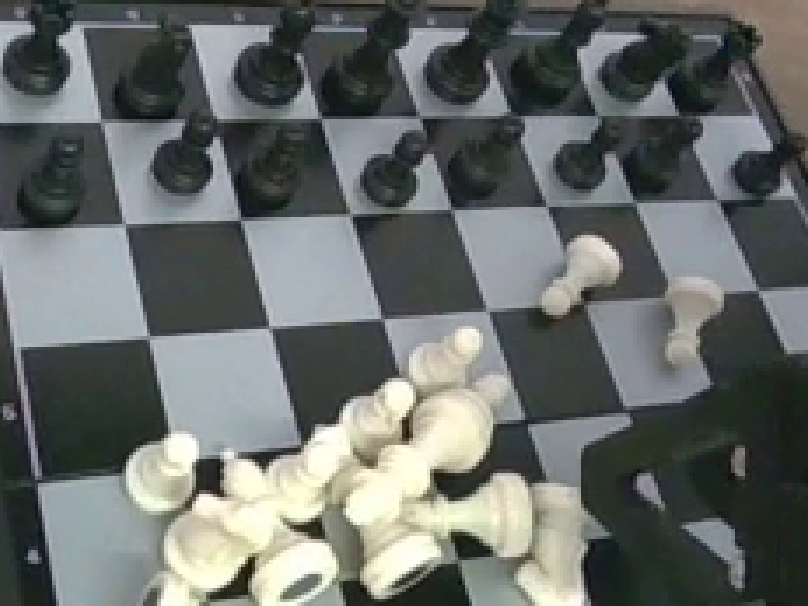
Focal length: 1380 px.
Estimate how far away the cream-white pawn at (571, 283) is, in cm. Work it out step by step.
Real size ≈ 2.6 cm
Opposite edges: (543, 312), (609, 245)
Apparent size = √((609 − 543)² + (312 − 245)²) = 94 px
Depth = focal length × real size ÷ apparent size = 1380 × 2.6 ÷ 94 = 38.2 cm
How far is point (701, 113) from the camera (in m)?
0.45
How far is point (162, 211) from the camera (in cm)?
35.2
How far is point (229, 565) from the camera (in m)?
0.30
